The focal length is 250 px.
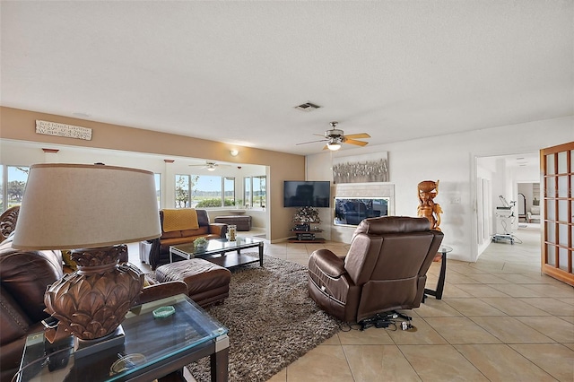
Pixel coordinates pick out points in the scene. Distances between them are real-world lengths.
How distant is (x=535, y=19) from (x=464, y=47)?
40cm

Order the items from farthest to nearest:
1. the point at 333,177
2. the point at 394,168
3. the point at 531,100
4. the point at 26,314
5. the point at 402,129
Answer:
the point at 333,177, the point at 394,168, the point at 402,129, the point at 531,100, the point at 26,314

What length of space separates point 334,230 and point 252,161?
2864 millimetres

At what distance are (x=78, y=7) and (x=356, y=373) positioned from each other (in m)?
3.07

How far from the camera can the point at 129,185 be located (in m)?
0.99

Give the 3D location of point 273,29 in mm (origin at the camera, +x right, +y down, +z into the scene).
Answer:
(-93, -1153, 1748)

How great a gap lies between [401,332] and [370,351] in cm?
47

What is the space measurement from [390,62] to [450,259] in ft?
14.0

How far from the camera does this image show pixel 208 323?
1.36 metres

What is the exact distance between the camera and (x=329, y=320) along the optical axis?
2.43 m

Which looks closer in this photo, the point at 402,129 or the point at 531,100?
the point at 531,100

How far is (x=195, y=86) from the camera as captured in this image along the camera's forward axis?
2672 millimetres

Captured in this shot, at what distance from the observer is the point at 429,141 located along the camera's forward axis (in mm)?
5051

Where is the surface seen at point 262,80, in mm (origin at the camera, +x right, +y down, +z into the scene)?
(-253, -1134, 2514)

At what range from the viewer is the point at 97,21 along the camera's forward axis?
5.49 feet

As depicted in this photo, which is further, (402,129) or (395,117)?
(402,129)

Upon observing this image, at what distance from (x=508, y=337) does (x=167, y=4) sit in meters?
3.71

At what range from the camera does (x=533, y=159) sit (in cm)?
669

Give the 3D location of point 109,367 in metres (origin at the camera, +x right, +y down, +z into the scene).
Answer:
(-0.74, 0.74, 1.03)

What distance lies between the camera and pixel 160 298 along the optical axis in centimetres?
187

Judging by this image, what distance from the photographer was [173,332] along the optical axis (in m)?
1.30

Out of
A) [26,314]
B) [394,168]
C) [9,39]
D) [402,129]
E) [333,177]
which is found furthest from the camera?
[333,177]

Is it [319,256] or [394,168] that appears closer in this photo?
[319,256]
